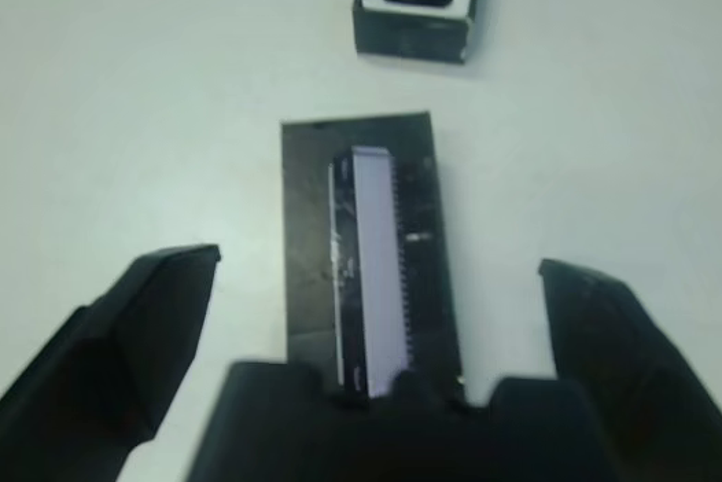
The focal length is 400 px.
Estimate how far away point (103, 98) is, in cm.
18.5
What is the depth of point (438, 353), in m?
0.13
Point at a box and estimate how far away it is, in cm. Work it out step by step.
Location: (415, 10)
Endpoints: (353, 13), (475, 13)
Size in pixels = 475 - 353 = 122 px
Actual size ≈ 5.1 cm
Depth = focal length × actual size / size in pixels = 400 × 5.1 / 122 = 16.7 cm
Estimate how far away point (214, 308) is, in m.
0.16
